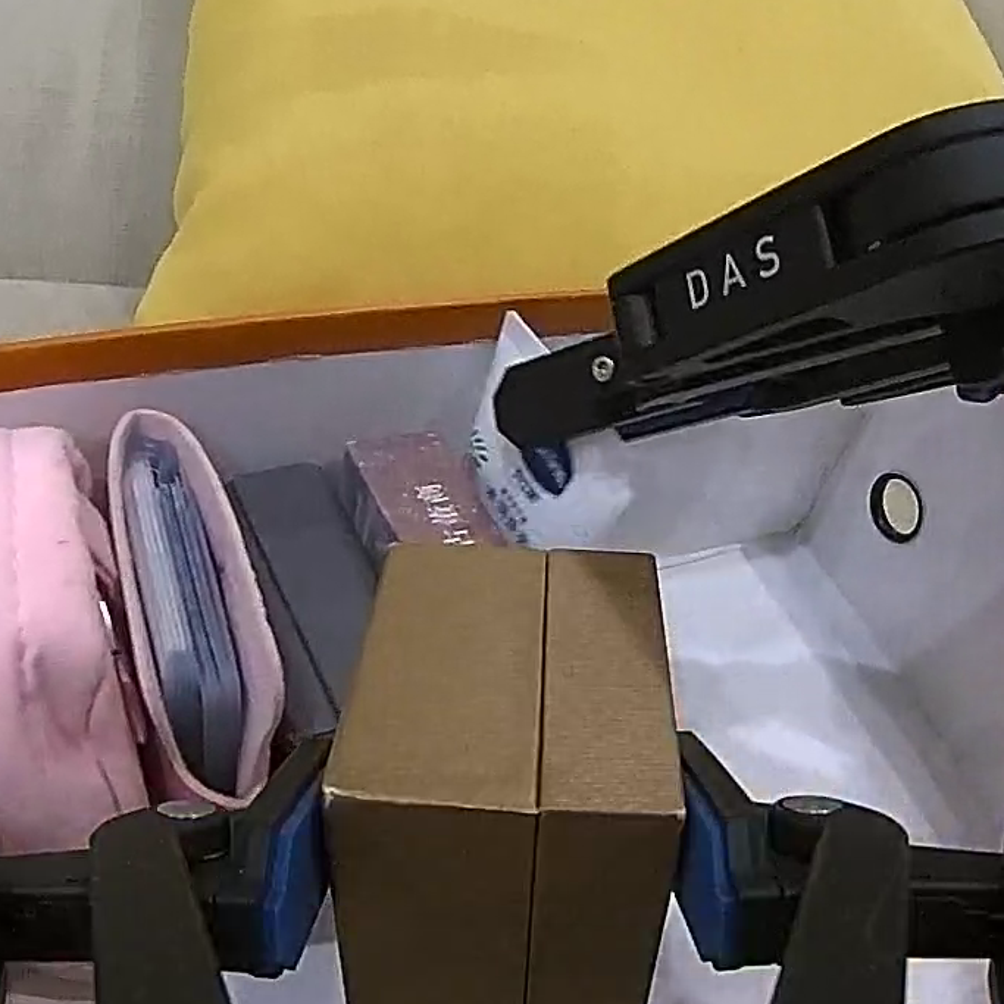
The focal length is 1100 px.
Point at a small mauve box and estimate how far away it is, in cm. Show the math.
Pixel: (412, 488)
Opposite edges: (345, 510), (476, 482)
Span in pixels = √((476 - 345)² + (510 - 482)²) = 134 px
True span ≈ 3.1 cm
Distance = focal length × true span / span in pixels = 1100 × 3.1 / 134 = 25.4 cm
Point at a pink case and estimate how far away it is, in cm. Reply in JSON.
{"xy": [191, 607], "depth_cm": 20.4}
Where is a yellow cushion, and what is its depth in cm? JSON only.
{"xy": [543, 16], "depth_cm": 40.5}
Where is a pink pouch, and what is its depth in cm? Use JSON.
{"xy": [27, 634], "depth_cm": 17.1}
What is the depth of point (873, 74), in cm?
46.0
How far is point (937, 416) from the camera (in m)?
0.322
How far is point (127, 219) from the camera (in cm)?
45.8
